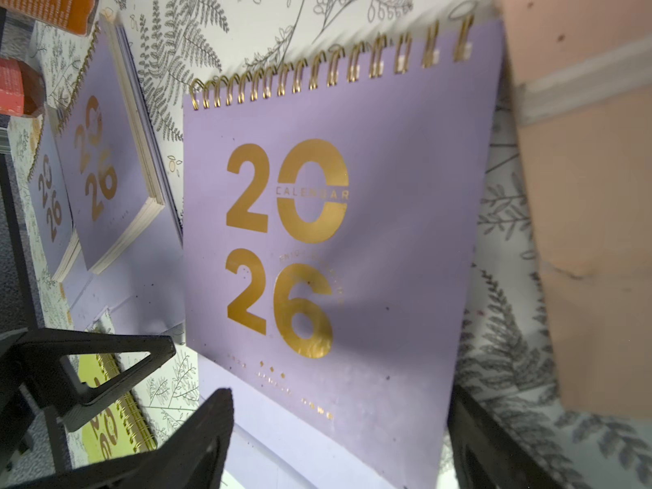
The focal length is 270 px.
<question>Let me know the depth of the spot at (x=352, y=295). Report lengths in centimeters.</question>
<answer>about 10.9 cm</answer>
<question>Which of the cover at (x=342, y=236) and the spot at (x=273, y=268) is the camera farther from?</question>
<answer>the spot at (x=273, y=268)</answer>
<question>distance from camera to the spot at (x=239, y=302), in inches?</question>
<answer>about 5.9 in</answer>
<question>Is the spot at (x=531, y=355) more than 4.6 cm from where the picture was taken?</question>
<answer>yes</answer>
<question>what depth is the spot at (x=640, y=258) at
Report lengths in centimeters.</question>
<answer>about 6.5 cm</answer>
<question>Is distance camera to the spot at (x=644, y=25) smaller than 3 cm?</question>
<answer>no</answer>
